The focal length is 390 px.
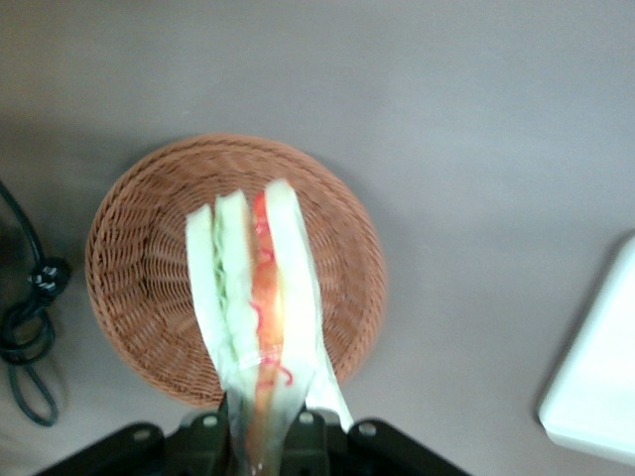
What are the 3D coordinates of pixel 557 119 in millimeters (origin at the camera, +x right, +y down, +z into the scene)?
(235, -123, 379)

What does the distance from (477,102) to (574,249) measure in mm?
190

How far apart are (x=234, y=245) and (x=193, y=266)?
0.76 inches

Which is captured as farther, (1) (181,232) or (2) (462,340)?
(2) (462,340)

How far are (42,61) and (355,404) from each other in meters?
0.498

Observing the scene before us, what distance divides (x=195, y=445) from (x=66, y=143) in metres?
0.409

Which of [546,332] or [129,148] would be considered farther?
[546,332]

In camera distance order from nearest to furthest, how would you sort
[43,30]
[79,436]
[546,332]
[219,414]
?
1. [219,414]
2. [43,30]
3. [546,332]
4. [79,436]

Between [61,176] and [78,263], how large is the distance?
3.80 inches

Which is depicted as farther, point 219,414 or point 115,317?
point 115,317

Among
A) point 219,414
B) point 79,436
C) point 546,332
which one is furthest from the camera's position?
point 79,436

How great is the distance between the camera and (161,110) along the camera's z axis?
388 millimetres

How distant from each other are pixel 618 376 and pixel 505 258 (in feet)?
0.656

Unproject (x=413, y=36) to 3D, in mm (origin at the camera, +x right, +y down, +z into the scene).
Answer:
(89, -198, 365)

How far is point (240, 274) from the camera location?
15.3 cm

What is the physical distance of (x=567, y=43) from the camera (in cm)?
36.3

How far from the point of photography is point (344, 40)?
1.207 feet

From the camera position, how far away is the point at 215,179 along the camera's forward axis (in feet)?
1.253

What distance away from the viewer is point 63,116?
39.2cm

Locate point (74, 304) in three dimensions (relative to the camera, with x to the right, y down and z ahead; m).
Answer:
(-0.284, 0.071, 0.442)

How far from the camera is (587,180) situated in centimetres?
39.2

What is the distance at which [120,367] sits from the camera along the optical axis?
0.461 m

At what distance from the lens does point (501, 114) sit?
0.380 m
